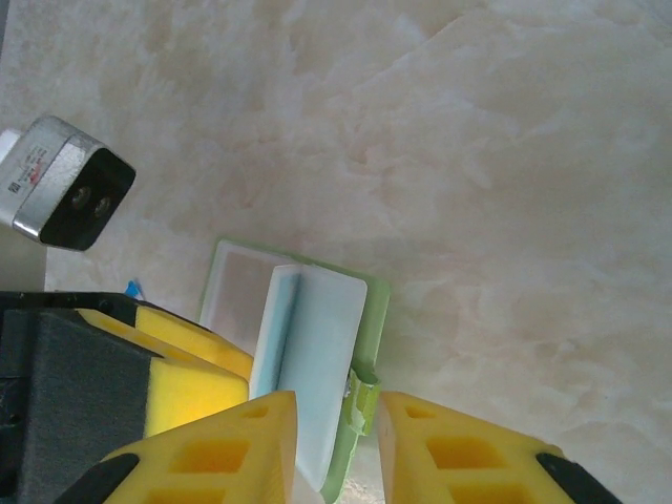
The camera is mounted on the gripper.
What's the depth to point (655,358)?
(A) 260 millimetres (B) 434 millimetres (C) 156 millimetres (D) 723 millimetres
C
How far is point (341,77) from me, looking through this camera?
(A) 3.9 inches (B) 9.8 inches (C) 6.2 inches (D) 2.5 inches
B
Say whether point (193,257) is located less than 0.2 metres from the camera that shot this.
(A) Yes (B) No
B
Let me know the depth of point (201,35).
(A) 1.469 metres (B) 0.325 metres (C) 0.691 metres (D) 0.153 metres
B
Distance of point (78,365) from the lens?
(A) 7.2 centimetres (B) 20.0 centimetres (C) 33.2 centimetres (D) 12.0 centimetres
D
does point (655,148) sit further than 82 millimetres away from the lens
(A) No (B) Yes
B
